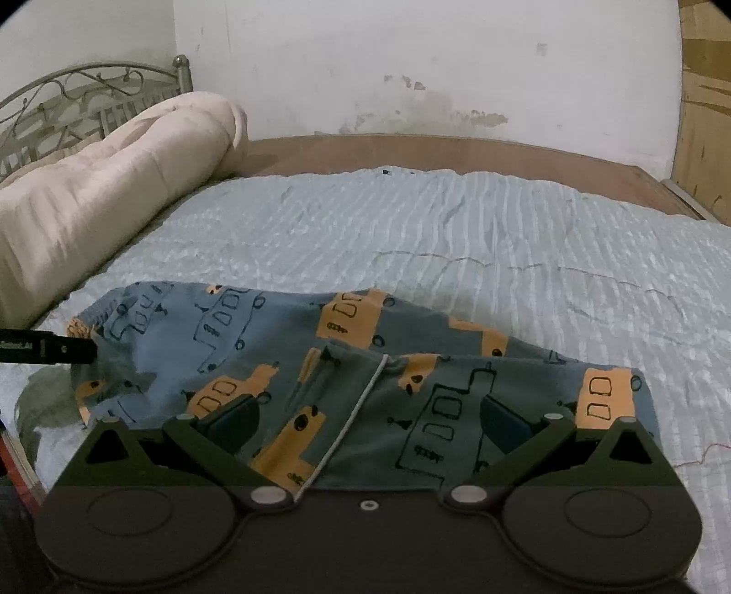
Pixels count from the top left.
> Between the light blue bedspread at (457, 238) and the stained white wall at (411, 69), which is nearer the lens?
light blue bedspread
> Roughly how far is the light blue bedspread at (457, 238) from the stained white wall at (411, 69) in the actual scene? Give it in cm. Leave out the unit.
111.8
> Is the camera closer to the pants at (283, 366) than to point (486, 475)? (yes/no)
No
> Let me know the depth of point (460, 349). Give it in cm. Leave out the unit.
21.6
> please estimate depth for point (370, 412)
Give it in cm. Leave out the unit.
17.8
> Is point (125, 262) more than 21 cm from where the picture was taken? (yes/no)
Yes
